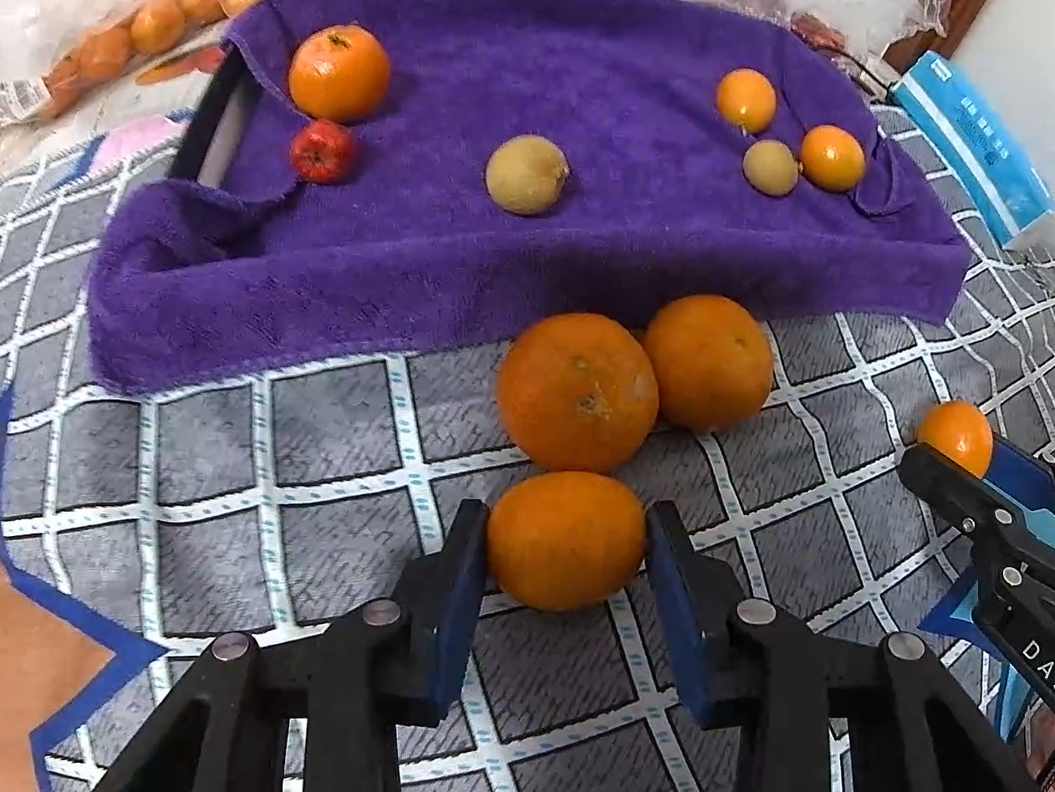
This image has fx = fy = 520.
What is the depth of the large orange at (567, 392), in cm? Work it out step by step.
True span: about 4.0 cm
Edge pixels: (496, 392), (657, 392)
Span in the image = 657 - 496 = 161 px
Depth = focal length * true span / span in the image = 520 * 4.0 / 161 = 12.9 cm
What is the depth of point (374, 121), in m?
0.183
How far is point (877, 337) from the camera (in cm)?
18.7
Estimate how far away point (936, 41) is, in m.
0.399
